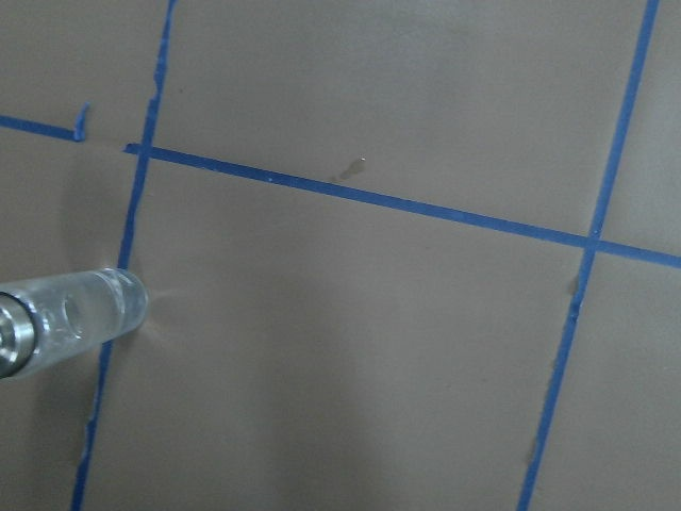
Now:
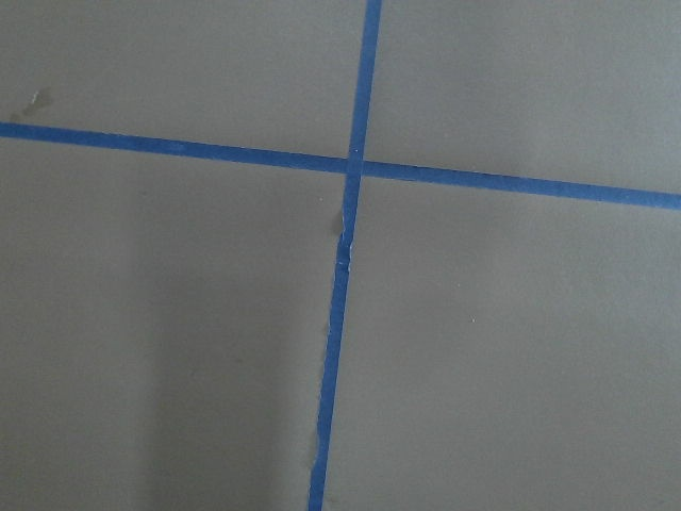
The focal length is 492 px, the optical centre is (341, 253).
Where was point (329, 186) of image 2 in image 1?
[569, 256]
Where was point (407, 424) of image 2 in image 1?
[604, 439]
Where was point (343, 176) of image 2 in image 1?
[581, 250]
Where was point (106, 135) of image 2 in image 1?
[403, 200]
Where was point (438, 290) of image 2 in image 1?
[642, 343]
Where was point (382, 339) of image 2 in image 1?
[595, 375]
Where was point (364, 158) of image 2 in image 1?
[600, 238]
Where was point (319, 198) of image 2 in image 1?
[561, 265]
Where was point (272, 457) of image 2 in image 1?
[500, 453]
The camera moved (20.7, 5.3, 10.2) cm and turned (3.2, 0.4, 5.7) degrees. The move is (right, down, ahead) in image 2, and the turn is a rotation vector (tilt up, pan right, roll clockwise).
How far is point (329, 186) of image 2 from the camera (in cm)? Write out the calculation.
Match in image 1: (569, 256)
Lens distortion: small
With the camera's turn undone = (569, 256) rotated by (-3.2, -0.4, -5.7) degrees = (566, 261)
Parallax in x = 566 - 329 = 237 px
Pixels from centre = 566 - 341 = 225 px
Depth = (focal length * move right - pixels from centre * move ahead) / parallax = (492 * 20.7 - 225 * 10.2) / 237 = (10184.4 - 2295) / 237 = 7889.4 / 237 = 33.3 cm
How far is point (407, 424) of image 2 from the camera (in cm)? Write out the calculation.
Match in image 1: (604, 439)
Lens distortion: small
With the camera's turn undone = (604, 439) rotated by (-3.2, -0.4, -5.7) degrees = (624, 443)
Parallax in x = 624 - 407 = 217 px
Pixels from centre = 624 - 341 = 283 px
Depth = (focal length * move right - pixels from centre * move ahead) / parallax = (492 * 20.7 - 283 * 10.2) / 217 = (10184.4 - 2886.6) / 217 = 7297.8 / 217 = 33.6 cm
